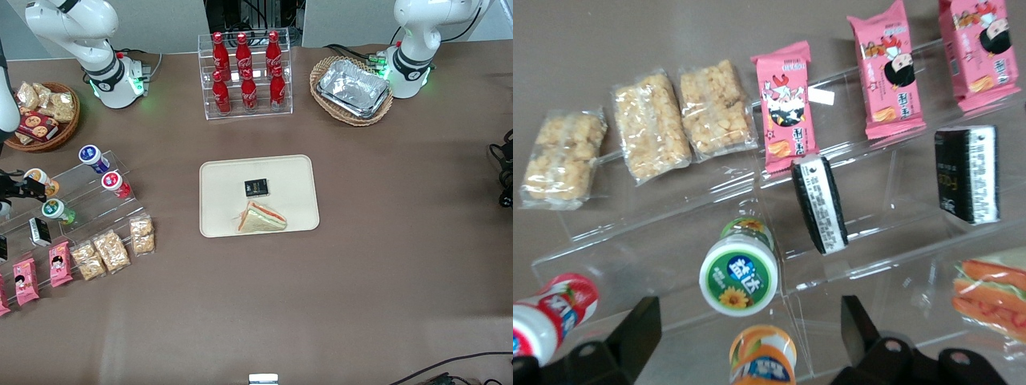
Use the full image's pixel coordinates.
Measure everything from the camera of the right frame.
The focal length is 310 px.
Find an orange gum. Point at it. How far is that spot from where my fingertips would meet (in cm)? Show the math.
Where the fingertips would meet: at (753, 299), depth ≈ 15.5 cm
Orange gum: at (762, 358), depth ≈ 20.1 cm
Ahead = object depth − fingertip depth = 20.1 − 15.5 = 4.6 cm
Right of the fingertips ≈ 0.3 cm
Down from the fingertips ≈ 5.5 cm
Total distance = √(ahead² + right² + down²) = √(4.6² + 0.3² + 5.5²) = 7.2 cm
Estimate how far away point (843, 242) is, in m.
0.239
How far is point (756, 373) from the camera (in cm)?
18.6
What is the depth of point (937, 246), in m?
0.381
